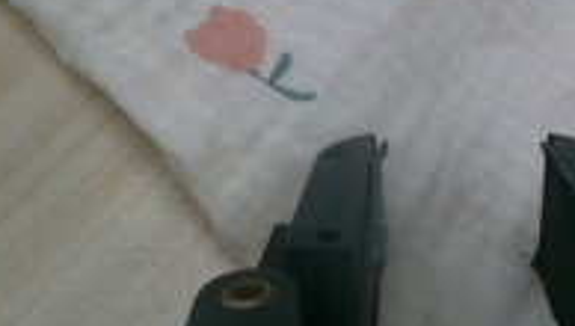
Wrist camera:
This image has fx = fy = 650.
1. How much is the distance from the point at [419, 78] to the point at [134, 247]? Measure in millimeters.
62 mm
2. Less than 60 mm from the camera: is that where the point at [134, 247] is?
No
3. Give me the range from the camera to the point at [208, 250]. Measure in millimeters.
113 mm
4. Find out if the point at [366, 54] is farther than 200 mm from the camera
No
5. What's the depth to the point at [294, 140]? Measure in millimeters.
122 mm
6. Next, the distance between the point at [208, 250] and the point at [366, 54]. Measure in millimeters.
50 mm
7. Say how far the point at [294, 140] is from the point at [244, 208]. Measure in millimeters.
16 mm
